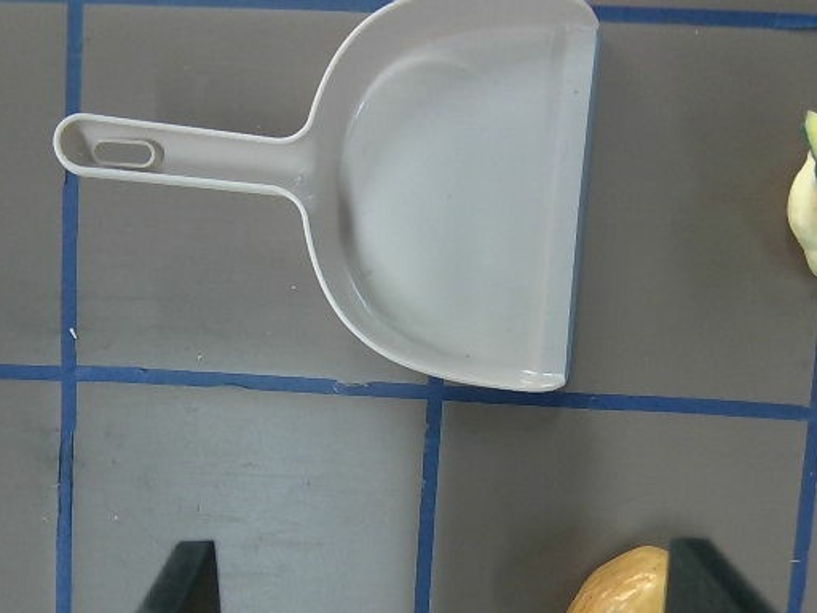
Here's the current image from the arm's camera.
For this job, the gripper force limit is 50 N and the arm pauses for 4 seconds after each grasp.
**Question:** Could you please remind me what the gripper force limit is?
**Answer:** The gripper force limit for this job is 50 N.

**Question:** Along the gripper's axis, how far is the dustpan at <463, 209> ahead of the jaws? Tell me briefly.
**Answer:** I'd say 12.8 inches.

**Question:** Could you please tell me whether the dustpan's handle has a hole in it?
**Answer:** Yes, it does.

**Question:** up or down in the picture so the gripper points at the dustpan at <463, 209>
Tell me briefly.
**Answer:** That's a move up.

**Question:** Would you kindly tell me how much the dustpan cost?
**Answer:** I'm sorry, but I can't tell the dustpan's price from a photo.

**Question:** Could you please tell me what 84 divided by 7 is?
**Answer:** 84 divided by 7 is 12.

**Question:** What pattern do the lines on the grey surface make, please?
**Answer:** A blue grid.

